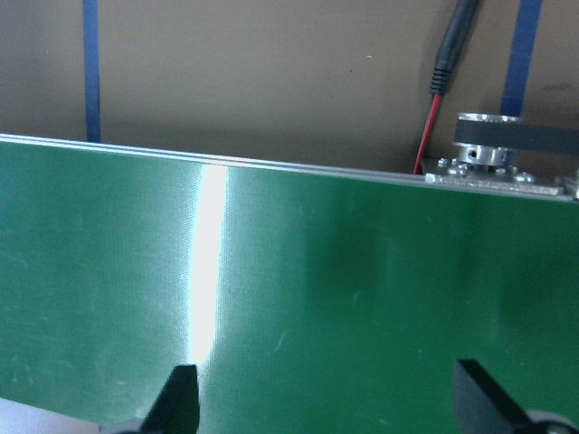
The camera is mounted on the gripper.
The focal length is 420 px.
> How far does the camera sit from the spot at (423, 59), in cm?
~21.4 centimeters
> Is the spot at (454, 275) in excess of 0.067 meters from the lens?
Yes
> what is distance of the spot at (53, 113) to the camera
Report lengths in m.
~0.272 meters
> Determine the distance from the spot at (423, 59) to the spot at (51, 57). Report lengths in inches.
~8.9 inches
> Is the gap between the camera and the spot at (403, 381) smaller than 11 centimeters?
No
